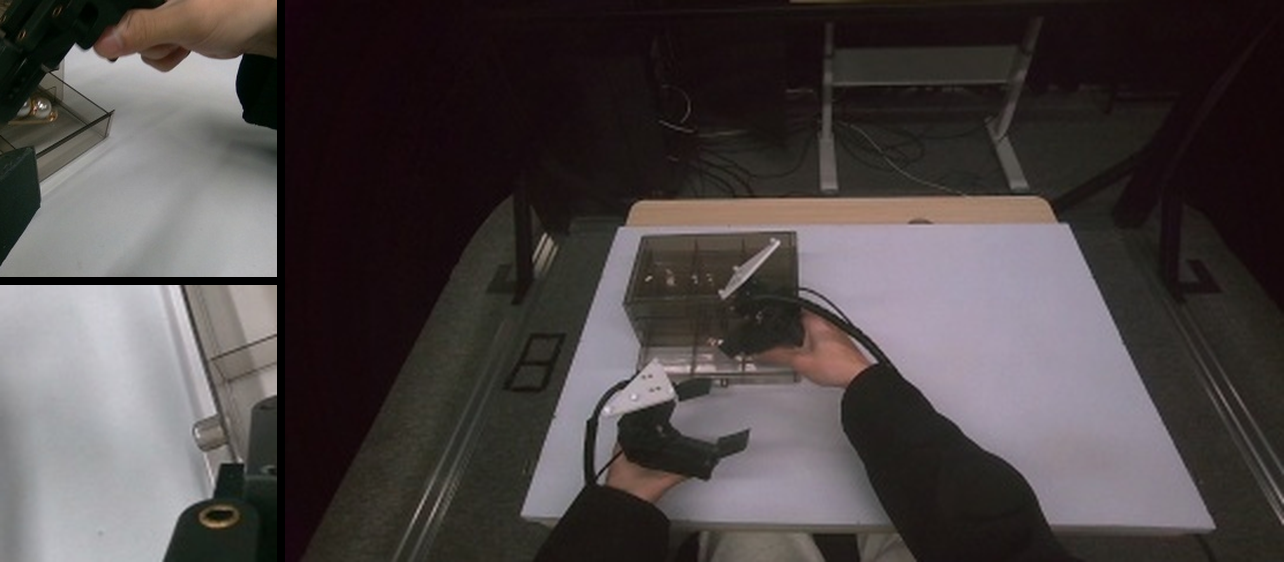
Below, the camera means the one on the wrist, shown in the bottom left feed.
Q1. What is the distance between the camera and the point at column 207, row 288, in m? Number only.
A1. 0.200

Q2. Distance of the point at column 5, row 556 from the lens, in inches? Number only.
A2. 7.6

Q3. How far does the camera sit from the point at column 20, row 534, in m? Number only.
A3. 0.194

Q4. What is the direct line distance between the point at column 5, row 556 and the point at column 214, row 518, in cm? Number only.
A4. 13.7

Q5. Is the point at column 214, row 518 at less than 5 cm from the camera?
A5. no

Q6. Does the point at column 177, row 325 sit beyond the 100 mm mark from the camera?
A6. yes

